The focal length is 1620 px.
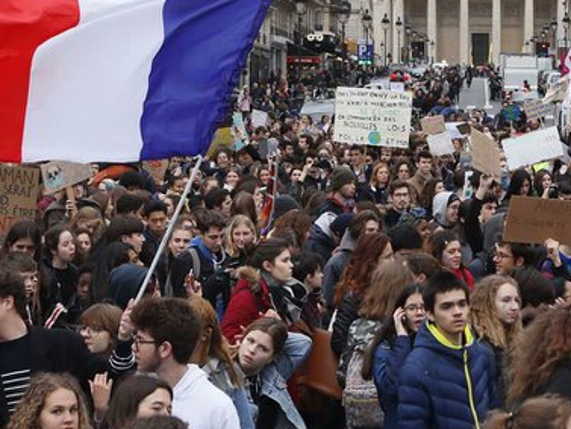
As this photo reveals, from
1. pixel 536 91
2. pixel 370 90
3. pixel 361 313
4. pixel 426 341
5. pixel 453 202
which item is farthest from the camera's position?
pixel 536 91

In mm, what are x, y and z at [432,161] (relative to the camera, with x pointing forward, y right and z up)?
(17915, 1628, 586)

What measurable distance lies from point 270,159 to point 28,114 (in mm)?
12026

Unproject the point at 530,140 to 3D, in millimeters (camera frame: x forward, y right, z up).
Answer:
(14838, 2262, 681)

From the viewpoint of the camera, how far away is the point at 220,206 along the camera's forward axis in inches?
496

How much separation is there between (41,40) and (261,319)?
196cm

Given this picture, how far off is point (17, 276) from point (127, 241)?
9.98 feet

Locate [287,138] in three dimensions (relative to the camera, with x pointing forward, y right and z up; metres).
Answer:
(25.58, 0.02, 1.19)

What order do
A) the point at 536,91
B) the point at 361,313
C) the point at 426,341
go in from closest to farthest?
the point at 426,341 < the point at 361,313 < the point at 536,91

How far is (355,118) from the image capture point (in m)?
19.8

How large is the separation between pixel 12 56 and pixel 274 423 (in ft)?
7.78

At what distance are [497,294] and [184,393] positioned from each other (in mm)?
1786

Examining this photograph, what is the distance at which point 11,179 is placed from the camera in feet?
36.3

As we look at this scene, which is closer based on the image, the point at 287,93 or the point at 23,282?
the point at 23,282

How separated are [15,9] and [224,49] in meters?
1.20

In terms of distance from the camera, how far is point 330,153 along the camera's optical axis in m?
20.6

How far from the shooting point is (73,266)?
34.3 feet

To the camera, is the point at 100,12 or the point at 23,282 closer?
the point at 23,282

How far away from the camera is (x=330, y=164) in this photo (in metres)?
18.8

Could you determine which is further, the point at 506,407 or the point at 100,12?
the point at 100,12

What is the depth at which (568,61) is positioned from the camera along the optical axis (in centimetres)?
2576

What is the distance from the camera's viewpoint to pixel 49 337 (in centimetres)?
668

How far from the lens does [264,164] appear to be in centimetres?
1992
